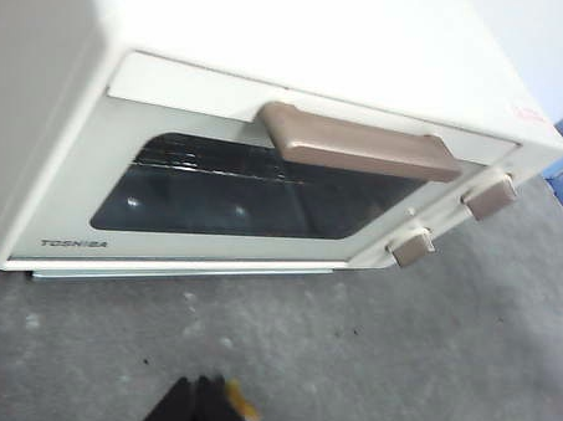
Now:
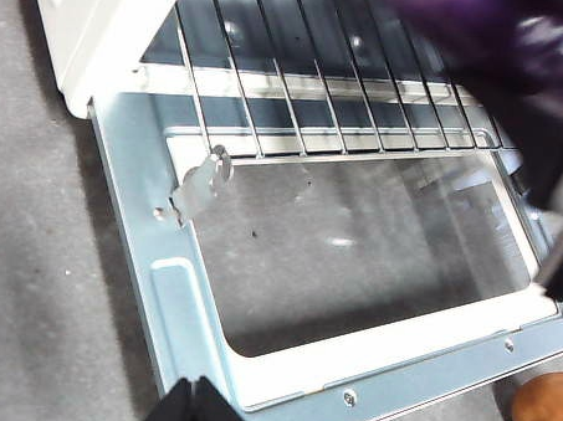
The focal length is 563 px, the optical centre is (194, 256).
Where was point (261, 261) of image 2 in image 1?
[150, 382]
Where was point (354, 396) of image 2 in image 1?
out of view
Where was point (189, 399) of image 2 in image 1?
on the gripper
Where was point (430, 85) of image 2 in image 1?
[294, 241]
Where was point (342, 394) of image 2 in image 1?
out of view
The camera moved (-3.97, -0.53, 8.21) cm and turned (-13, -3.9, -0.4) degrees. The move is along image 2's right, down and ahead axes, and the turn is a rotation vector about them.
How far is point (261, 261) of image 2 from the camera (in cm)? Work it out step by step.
Match in image 1: (150, 382)
Lens distortion: small
With the camera's turn undone = (150, 382) rotated by (13, 3.9, 0.4) degrees = (189, 252)
Parallax in x = 189 - 261 = -72 px
Pixels from centre = 189 - 194 = -5 px
Depth = (focal length * move right - pixels from centre * move ahead) / parallax = (563 * (-3.97) - (-5) * 8.21) / (-72) = (-2235.11 - (-41.05)) / (-72) = -2194.06 / (-72) = 30.5 cm
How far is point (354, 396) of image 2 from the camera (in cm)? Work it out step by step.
Match in image 1: out of view, so can't triangulate
Estimated depth ~ 25.2 cm
